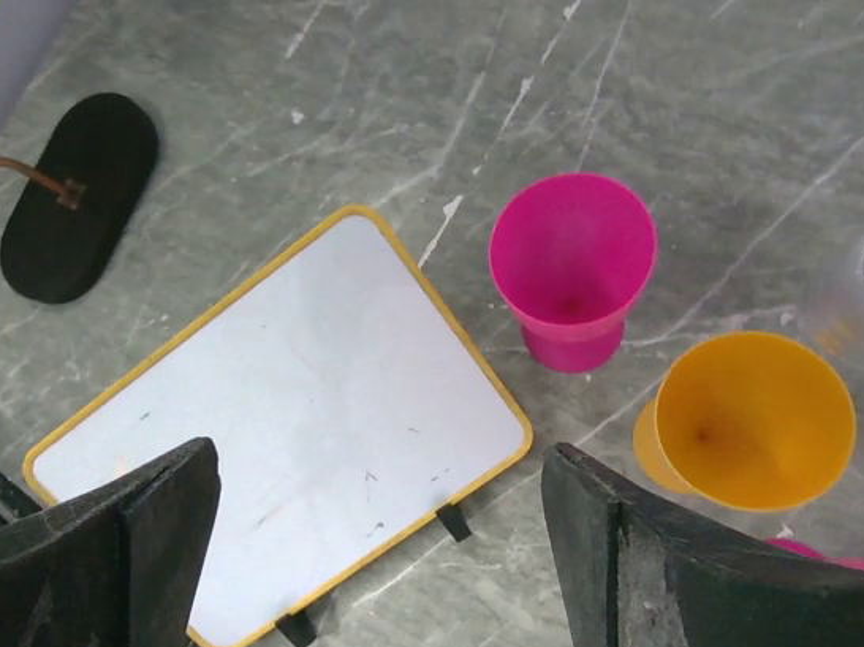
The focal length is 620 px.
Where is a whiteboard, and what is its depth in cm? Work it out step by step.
Position in the image: (348, 404)
Edge pixels: (189, 328), (364, 562)
Apparent size = sqrt((364 - 189)^2 + (562 - 328)^2) = 292 px
Actual size ≈ 20.8 cm
Distance = focal length * actual size / apparent size = 620 * 20.8 / 292 = 44.2 cm
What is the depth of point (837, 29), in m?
0.457
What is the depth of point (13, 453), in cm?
59.1
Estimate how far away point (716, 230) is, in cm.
45.7
